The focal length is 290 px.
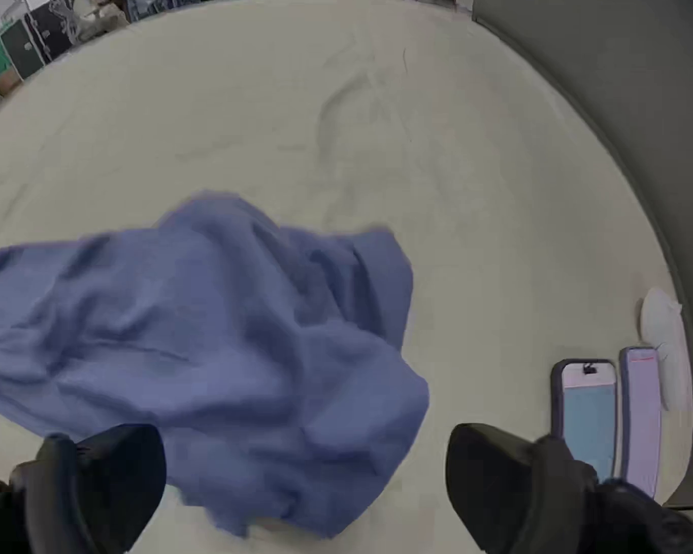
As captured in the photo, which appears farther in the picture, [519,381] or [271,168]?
[271,168]

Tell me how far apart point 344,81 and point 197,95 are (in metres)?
0.191

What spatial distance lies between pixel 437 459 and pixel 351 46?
1.839 ft

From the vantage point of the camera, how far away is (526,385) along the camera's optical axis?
0.174 meters

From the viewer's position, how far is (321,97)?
29.7 cm

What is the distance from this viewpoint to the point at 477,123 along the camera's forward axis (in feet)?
1.019

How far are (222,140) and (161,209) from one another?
9.6 cm

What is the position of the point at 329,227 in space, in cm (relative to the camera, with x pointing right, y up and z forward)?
(-1.2, 3.7, 21.2)

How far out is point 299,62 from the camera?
34.6 cm

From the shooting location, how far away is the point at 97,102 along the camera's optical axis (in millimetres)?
310

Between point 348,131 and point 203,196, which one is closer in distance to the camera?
point 203,196

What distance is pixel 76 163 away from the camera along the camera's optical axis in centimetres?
23.5

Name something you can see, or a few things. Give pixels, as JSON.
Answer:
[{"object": "shirt", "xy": [187, 330]}, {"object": "grey panel", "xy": [608, 118]}]

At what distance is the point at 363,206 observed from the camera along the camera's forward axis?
0.224 m

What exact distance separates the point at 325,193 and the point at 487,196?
15.2 centimetres

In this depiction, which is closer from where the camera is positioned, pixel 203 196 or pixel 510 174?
pixel 203 196

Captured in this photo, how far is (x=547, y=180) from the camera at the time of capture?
0.921 ft

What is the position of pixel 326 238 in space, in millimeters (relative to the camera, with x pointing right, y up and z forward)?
(-14, 26, 198)
